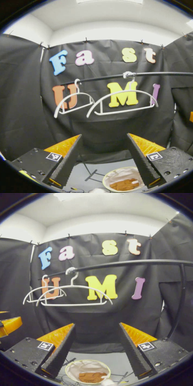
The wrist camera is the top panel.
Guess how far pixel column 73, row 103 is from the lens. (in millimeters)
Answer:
913 mm
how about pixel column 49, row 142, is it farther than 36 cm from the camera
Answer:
Yes
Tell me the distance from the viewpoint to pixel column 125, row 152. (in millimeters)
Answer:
929 mm
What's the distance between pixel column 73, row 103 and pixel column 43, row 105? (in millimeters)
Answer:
394 mm
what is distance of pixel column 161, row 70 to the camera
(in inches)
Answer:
32.9 in
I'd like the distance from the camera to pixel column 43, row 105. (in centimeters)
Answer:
89.7 cm
